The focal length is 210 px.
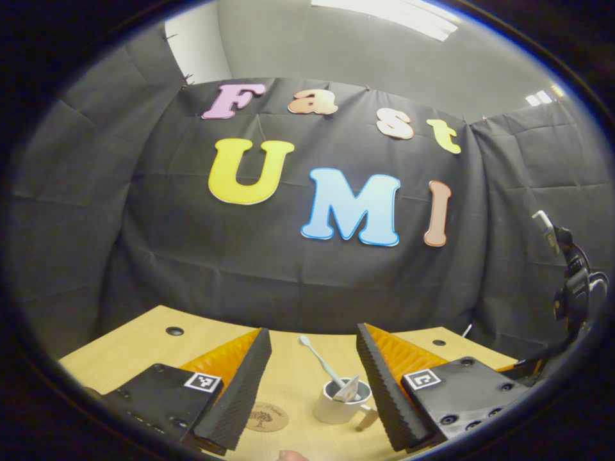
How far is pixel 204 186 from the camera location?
82.9cm

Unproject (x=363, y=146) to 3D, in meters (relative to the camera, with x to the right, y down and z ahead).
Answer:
(0.285, -0.492, 0.950)

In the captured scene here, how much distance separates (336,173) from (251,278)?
647 mm

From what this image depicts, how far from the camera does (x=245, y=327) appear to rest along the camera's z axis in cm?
65.5

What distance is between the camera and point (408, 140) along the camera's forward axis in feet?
3.191

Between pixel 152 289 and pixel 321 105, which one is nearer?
pixel 152 289

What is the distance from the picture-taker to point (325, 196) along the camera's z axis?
88.7 cm

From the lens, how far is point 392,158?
3.106 feet

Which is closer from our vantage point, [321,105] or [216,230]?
[216,230]

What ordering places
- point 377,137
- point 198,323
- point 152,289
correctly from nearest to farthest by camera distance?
point 198,323 < point 152,289 < point 377,137

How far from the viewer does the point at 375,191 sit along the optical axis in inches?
35.74

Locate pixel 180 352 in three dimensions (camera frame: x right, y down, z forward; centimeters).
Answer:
(-34.6, 36.9, 37.9)

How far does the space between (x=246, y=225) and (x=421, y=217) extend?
0.823m

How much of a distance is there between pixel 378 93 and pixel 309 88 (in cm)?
48.0

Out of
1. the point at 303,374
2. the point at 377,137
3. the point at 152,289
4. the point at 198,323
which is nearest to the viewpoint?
the point at 303,374

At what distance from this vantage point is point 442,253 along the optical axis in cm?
89.0

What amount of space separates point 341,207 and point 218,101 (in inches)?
40.23

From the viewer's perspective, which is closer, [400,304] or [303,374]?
[303,374]

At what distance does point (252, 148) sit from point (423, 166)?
2.969ft

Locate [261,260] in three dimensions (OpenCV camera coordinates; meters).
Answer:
(-0.193, 0.139, 0.824)

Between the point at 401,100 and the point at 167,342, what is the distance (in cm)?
185.9

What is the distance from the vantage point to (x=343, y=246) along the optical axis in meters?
0.865

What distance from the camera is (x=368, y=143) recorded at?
0.955 metres
